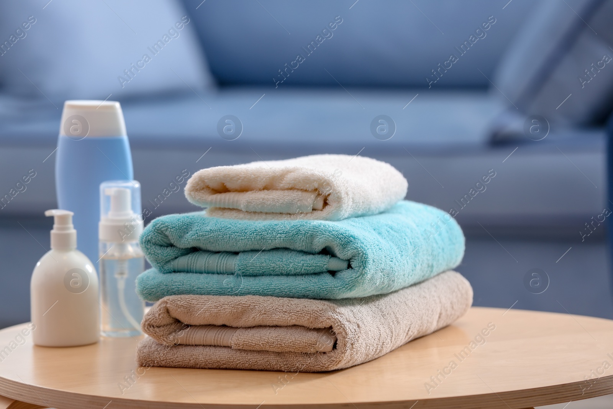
1. who is bigger, the transparent bottle with liquid @ (120,257) or the white towel @ (299,188)? Tell me briefly.
Probably the white towel.
2. Please estimate the real-world length of the turquoise towel @ (299,254), taking its longest visible dimension. Round it. Tell me briefly.
Somewhere around 32 cm.
3. Width of the white soap dispenser bottle @ (64,290) please. Round it. Tell me briefly.
Something like 7 cm.
4. Length of the white soap dispenser bottle @ (64,290) (longest side)? Round it. Answer in a sentence.
That's around 15 cm.
5. Let's figure out how wide the toiletry bottle @ (89,162) is. Round it. Tell me briefly.
The toiletry bottle @ (89,162): about 9 cm.
6. Measure longest side of the folded beige towel @ (297,327). Round it. Tell me briefly.
Estimated 33 cm.
7. will need to grip the transparent bottle with liquid @ (120,257), how wide is it
Round it. Tell me briefly.
Just about 5 cm.
